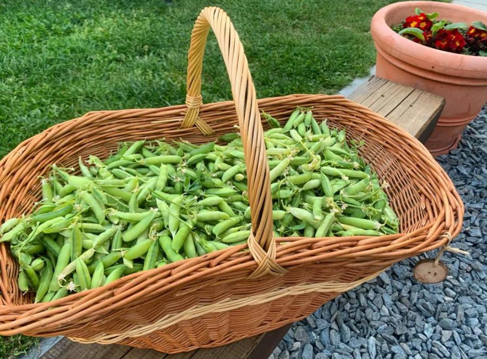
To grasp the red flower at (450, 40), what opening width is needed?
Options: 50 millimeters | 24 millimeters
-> 50 millimeters
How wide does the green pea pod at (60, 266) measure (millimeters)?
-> 13 millimeters
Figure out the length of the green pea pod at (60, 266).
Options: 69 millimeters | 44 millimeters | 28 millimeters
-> 69 millimeters
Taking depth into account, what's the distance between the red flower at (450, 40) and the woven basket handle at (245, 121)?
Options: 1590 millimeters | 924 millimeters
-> 924 millimeters
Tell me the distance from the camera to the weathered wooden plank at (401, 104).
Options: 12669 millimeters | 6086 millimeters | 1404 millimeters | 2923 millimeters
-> 1404 millimeters
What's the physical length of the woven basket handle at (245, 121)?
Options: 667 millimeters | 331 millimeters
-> 331 millimeters
